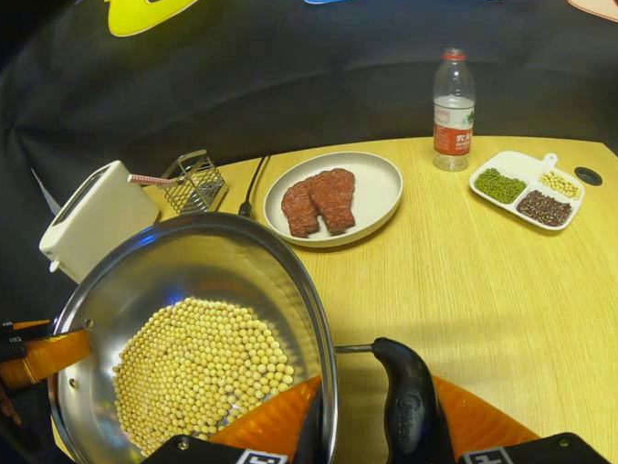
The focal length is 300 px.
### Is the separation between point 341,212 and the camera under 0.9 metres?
yes

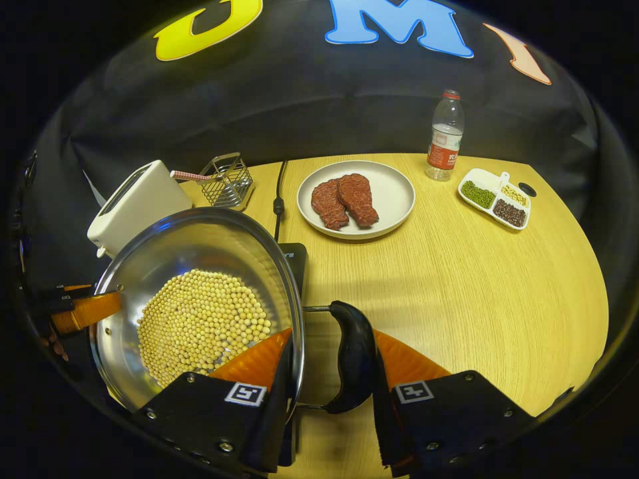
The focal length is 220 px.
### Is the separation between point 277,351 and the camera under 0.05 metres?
no

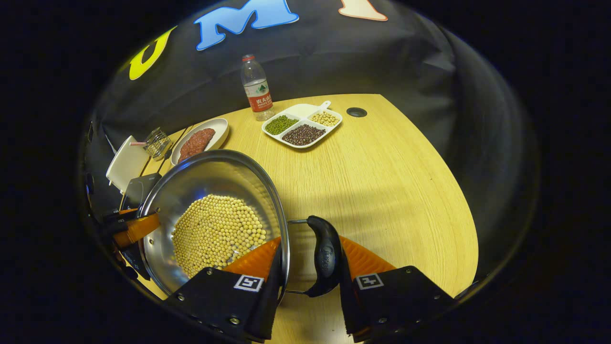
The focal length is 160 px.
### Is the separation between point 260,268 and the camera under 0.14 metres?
yes

